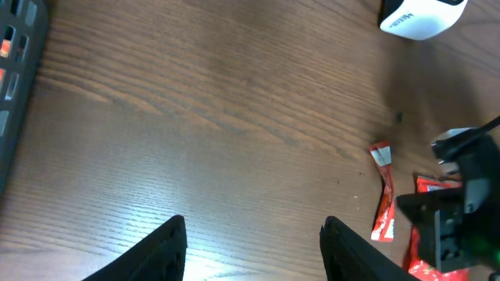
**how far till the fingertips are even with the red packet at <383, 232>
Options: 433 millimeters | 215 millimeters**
215 millimeters

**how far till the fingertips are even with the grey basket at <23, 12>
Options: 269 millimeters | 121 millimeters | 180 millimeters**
180 millimeters

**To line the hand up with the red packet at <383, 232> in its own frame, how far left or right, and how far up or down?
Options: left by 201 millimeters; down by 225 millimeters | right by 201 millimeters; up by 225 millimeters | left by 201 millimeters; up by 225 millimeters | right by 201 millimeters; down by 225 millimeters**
right by 201 millimeters; down by 225 millimeters

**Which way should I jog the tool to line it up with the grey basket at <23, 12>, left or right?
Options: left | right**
left

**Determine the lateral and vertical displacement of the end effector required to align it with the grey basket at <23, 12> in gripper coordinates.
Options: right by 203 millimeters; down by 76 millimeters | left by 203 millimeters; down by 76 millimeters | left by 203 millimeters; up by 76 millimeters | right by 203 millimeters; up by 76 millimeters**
left by 203 millimeters; up by 76 millimeters

